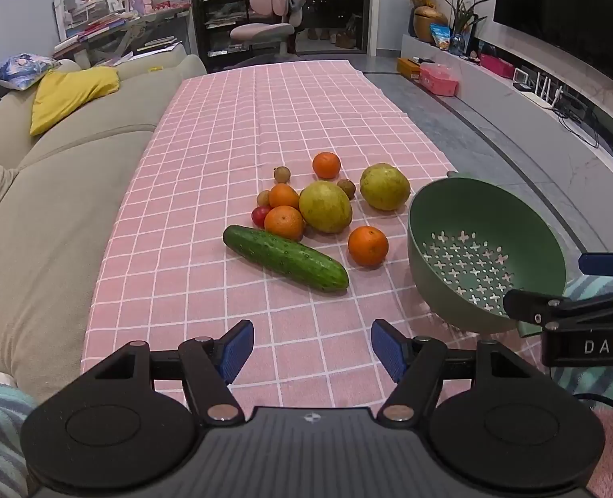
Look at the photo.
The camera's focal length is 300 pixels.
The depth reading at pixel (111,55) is 4 feet.
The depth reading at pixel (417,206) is 1 foot.
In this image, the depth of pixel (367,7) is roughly 7 feet.
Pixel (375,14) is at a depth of 7 feet.
